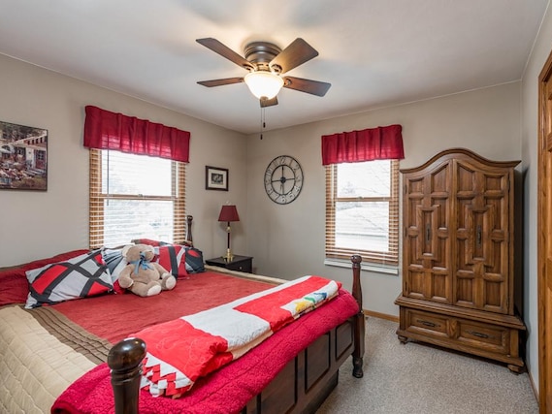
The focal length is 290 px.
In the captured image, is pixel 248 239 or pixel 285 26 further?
pixel 248 239

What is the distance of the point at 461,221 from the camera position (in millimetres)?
2806

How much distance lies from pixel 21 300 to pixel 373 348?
3.01m

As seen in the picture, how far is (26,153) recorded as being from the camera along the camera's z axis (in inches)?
95.3

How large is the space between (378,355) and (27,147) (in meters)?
3.66

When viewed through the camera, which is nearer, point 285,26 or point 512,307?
point 285,26

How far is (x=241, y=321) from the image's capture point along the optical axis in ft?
4.83

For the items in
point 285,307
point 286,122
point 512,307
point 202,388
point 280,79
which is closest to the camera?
point 202,388

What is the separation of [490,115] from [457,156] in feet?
2.40

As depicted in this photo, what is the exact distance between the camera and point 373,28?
205 cm

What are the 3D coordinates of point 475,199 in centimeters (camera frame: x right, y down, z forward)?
(181, -7, 273)

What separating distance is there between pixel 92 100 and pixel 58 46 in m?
0.71

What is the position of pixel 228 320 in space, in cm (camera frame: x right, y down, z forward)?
(-24, 58, 147)

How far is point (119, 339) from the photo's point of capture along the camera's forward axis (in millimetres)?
1514

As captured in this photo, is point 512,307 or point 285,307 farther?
point 512,307

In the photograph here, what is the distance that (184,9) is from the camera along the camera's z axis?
1811 mm

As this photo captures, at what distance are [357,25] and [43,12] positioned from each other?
2065mm

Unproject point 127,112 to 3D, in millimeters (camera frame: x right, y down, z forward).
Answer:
(-1653, -1046, 3166)

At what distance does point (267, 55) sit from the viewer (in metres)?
2.17

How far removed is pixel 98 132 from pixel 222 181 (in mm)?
1861

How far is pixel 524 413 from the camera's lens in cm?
204

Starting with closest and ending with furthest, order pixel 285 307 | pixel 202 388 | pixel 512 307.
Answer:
1. pixel 202 388
2. pixel 285 307
3. pixel 512 307

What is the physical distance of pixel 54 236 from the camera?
8.56 feet
